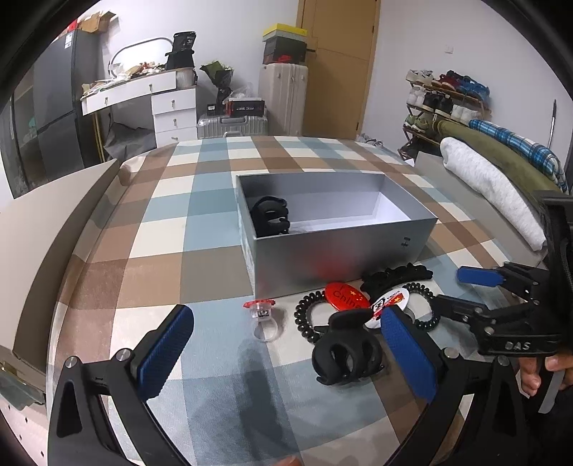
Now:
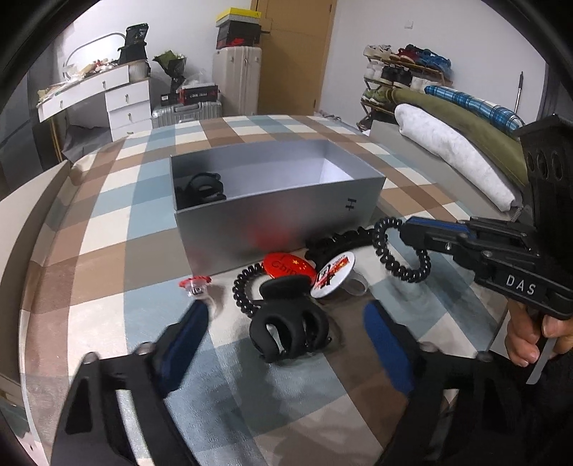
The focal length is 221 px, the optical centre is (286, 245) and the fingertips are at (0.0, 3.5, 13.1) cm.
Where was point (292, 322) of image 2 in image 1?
[355, 351]
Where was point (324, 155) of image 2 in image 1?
[380, 189]
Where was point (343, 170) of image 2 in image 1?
[397, 206]
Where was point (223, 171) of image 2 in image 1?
[287, 197]
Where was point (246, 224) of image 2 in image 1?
[312, 256]
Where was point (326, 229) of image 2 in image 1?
[380, 263]
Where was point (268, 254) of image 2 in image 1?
[328, 283]
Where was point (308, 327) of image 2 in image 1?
[365, 356]
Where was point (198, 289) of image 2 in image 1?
[264, 312]
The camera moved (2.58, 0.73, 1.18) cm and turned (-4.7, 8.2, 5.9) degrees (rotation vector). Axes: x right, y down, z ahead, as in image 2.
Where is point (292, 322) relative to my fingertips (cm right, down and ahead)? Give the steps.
Match in image 1: (355, 351)
Lens distortion: too large to triangulate
Estimated depth ≈ 11.3 cm
Right of the camera ≈ 0.3 cm
Down from the camera ≈ 4.2 cm
Offset = (right, down, depth) − fingertips = (0.3, 4.2, 11.3) − (0.0, 3.5, 13.1) = (0.3, 0.7, -1.8) cm
Would closing now pinch that exact spot? yes
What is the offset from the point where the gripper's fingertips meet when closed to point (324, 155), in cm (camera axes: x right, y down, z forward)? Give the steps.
Match in image 1: (380, 189)
Lens distortion: too large to triangulate
Estimated depth ≈ 24.9 cm
Right of the camera ≈ 4.7 cm
Down from the camera ≈ -10.9 cm
Offset = (right, down, depth) − fingertips = (4.7, -10.9, 24.9) − (0.0, 3.5, 13.1) = (4.7, -14.4, 11.8) cm
Would closing now pinch that exact spot? no
